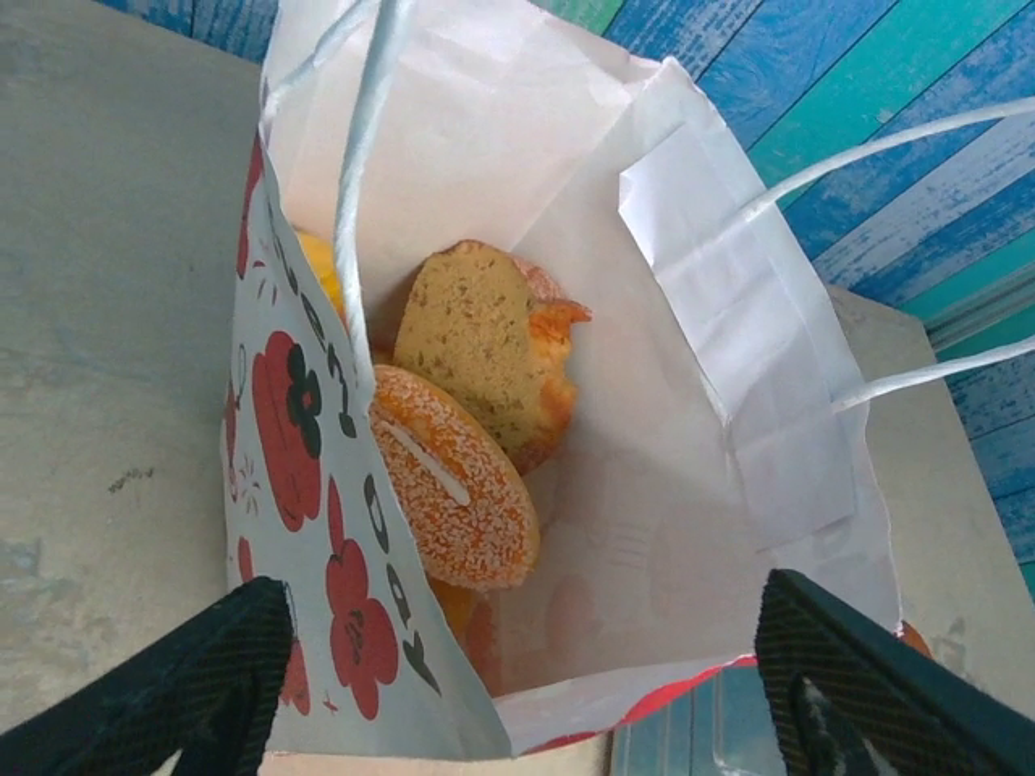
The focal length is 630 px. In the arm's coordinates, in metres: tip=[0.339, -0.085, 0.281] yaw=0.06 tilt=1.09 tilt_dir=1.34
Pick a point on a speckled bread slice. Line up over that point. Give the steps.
Speckled bread slice: pixel (487, 319)
Where the gripper would land: (417, 651)
Offset right in the picture ≈ 0.047 m
Offset up in the picture ≈ 0.153 m
Picture right, in the arm's axes = (cos(yaw), sin(yaw)) = (cos(0.06), sin(0.06)) = (0.998, 0.060)
Picture up, in the arm's axes = (-sin(yaw), cos(yaw)) = (-0.060, 0.998)
Move = offset right · picture right + offset up · picture up = 0.047 · (0.998, 0.060) + 0.153 · (-0.060, 0.998) = (0.038, 0.156) m
Target = tip + move = (0.339, -0.085) + (0.038, 0.156) = (0.377, 0.071) m
Length of the move = √(0.038² + 0.156²) = 0.161 m
Lined up before moving (within 0.02 m)? 0.161 ≥ 0.02, so no
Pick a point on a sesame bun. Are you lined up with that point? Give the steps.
Sesame bun: pixel (464, 500)
Where the gripper would land: (417, 651)
Offset right in the picture ≈ 0.042 m
Offset up in the picture ≈ 0.068 m
Picture right, in the arm's axes = (cos(yaw), sin(yaw)) = (cos(0.06), sin(0.06)) = (0.998, 0.060)
Picture up, in the arm's axes = (-sin(yaw), cos(yaw)) = (-0.060, 0.998)
Move = offset right · picture right + offset up · picture up = 0.042 · (0.998, 0.060) + 0.068 · (-0.060, 0.998) = (0.038, 0.070) m
Target = tip + move = (0.339, -0.085) + (0.038, 0.070) = (0.377, -0.015) m
Length of the move = √(0.038² + 0.070²) = 0.080 m
Lined up (within 0.02 m)? 0.080 ≥ 0.02, so no
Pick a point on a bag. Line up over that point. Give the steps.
Bag: pixel (490, 122)
Where the gripper would land: (417, 651)
Offset right in the picture ≈ 0.012 m
Offset up in the picture ≈ 0.180 m
Picture right, in the arm's axes = (cos(yaw), sin(yaw)) = (cos(0.06), sin(0.06)) = (0.998, 0.060)
Picture up, in the arm's axes = (-sin(yaw), cos(yaw)) = (-0.060, 0.998)
Move = offset right · picture right + offset up · picture up = 0.012 · (0.998, 0.060) + 0.180 · (-0.060, 0.998) = (0.001, 0.180) m
Target = tip + move = (0.339, -0.085) + (0.001, 0.180) = (0.340, 0.095) m
Length of the move = √(0.001² + 0.180²) = 0.180 m
Lined up before moving (within 0.02 m)? 0.180 ≥ 0.02, so no
